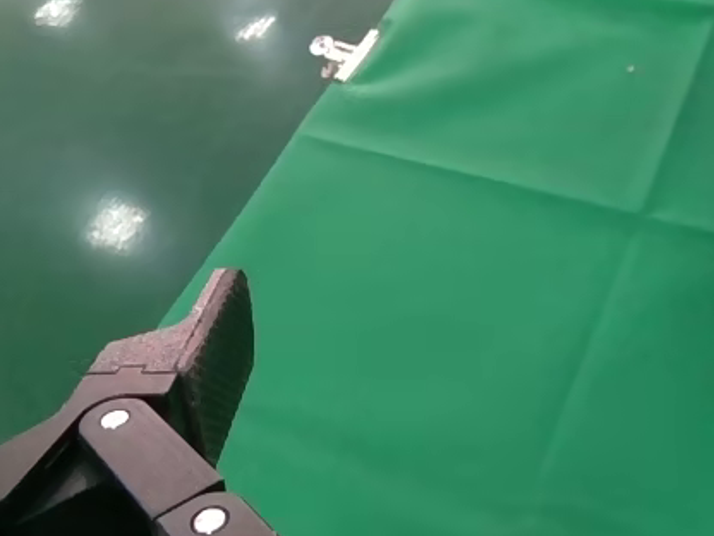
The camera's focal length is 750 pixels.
Of the two, point [467, 395] and point [694, 524], which is closest to the camera?
=> The closer one is point [694, 524].
What depth would a depth sensor at the camera report for point [620, 57]?
=> Approximately 66.2 centimetres.
So how far away from us is point [390, 519] in this picture?
=> Approximately 48.2 centimetres.
What distance is point [258, 420] from the camera at?
=> Maybe 53.4 centimetres.
Quick one: depth of point [663, 385]?
=> It's about 49.4 centimetres away.
Is the separation between point [529, 298] and the camera under 100 centimetres? Answer yes or no.
=> yes
